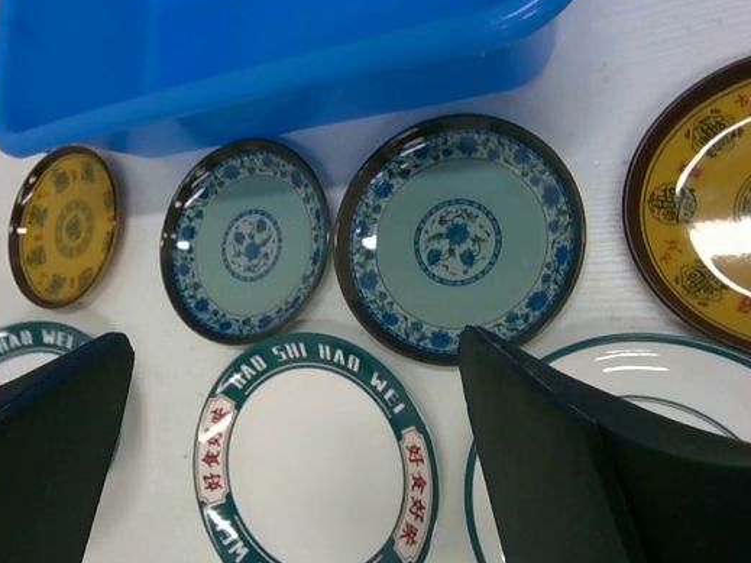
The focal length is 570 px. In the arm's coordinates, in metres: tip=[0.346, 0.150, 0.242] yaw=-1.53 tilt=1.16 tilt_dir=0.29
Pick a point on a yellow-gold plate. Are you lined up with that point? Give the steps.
Yellow-gold plate: pixel (698, 194)
Going straight down, the gripper lands at: (489, 368)
Offset right in the picture ≈ 0.113 m
Offset up in the picture ≈ 0.082 m
Picture right, in the arm's axes = (cos(yaw), sin(yaw)) = (cos(-1.53), sin(-1.53)) = (0.041, -0.999)
Picture up, in the arm's axes = (-sin(yaw), cos(yaw)) = (0.999, 0.041)
Move = offset right × picture right + offset up × picture up = 0.113 × (0.041, -0.999) + 0.082 × (0.999, 0.041) = (0.087, -0.110) m
New position = tip + move = (0.346, 0.150) + (0.087, -0.110) = (0.433, 0.040) m
Distance to move = √(0.087² + (-0.110)²) = 0.140 m
Lined up (within 0.02 m)? 0.140 ≥ 0.02, so no
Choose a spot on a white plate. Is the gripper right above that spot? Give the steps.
White plate: pixel (702, 385)
Going straight down, the gripper lands at: (489, 368)
Offset right in the picture ≈ 0.104 m
Offset up in the picture ≈ -0.013 m
Picture right, in the arm's axes = (cos(yaw), sin(yaw)) = (cos(-1.53), sin(-1.53)) = (0.041, -0.999)
Picture up, in the arm's axes = (-sin(yaw), cos(yaw)) = (0.999, 0.041)
Move = offset right × picture right + offset up × picture up = 0.104 × (0.041, -0.999) + (-0.013) × (0.999, 0.041) = (-0.009, -0.104) m
New position = tip + move = (0.346, 0.150) + (-0.009, -0.104) = (0.337, 0.046) m
Distance to move = √((-0.009)² + (-0.104)²) = 0.104 m
Lined up (within 0.02 m)? 0.104 ≥ 0.02, so no
